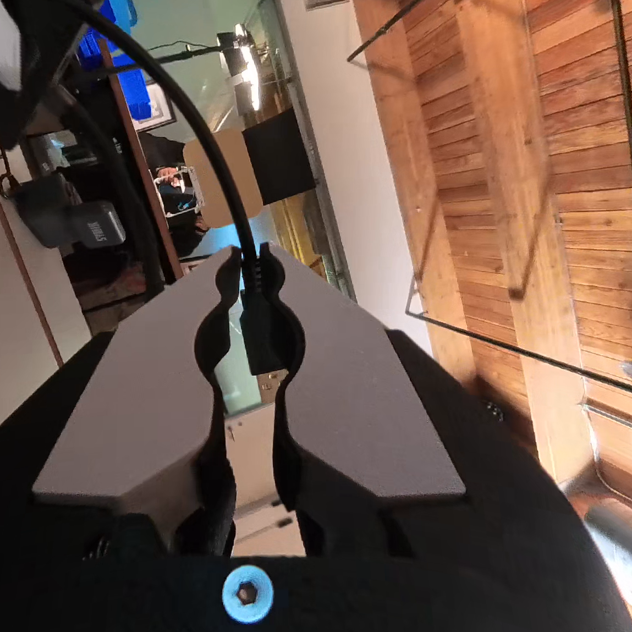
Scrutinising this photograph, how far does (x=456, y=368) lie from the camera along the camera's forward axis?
15.674 ft

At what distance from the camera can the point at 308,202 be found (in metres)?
4.111

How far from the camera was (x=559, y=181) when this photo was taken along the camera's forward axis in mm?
3169

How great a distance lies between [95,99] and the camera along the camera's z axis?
55.71 inches

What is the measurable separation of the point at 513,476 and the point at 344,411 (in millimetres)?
26

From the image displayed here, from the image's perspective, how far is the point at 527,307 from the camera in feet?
11.075

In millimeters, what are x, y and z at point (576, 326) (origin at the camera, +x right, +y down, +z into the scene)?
(1821, 54, 3520)

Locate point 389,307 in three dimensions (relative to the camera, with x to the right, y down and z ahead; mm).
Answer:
(673, -100, 4498)

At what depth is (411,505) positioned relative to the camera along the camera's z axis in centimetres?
6.8

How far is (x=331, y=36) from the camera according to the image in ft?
12.337

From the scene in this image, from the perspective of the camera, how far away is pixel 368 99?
13.082ft

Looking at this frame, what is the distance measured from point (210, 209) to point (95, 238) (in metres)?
1.229

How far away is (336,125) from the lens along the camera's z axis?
394.4cm

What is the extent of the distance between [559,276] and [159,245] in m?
2.871

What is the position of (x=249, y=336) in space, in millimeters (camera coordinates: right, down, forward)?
(-26, 7, 162)
